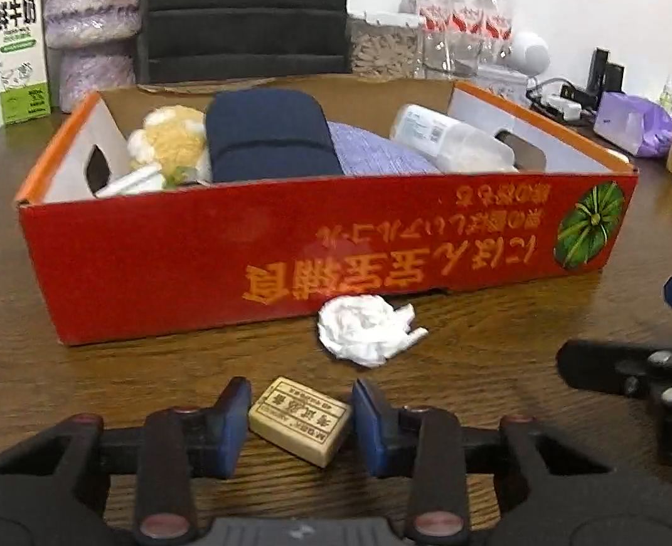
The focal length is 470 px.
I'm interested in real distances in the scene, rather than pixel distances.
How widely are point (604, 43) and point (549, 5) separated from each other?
0.169 m

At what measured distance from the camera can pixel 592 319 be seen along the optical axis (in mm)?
234

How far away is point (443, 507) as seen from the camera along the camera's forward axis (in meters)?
0.065

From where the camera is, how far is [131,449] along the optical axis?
0.284 feet

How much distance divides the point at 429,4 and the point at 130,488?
2.341 feet

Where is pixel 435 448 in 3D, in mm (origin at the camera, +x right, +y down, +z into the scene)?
(20, 34, 86)

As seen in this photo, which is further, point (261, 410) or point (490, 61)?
point (490, 61)

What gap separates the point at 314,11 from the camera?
532 mm

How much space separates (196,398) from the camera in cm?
17.3

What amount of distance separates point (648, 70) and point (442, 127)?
86.7 centimetres

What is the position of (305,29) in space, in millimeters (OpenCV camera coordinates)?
(-35, -312, 542)

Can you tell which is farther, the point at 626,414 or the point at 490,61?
the point at 490,61

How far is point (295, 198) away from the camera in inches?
6.96

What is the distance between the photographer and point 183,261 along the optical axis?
17.7cm

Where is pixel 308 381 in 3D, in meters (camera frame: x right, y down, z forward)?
(-0.011, 0.044, 0.185)

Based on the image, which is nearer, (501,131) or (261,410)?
(261,410)

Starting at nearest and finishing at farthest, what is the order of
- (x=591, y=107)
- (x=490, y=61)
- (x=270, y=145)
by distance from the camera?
(x=270, y=145) → (x=490, y=61) → (x=591, y=107)

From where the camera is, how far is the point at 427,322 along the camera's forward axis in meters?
0.222

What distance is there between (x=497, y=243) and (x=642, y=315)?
0.115 m

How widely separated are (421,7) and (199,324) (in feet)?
2.046

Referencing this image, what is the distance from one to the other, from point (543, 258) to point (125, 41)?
548 millimetres

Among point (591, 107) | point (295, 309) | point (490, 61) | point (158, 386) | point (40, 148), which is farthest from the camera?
point (591, 107)

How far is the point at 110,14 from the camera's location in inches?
18.31
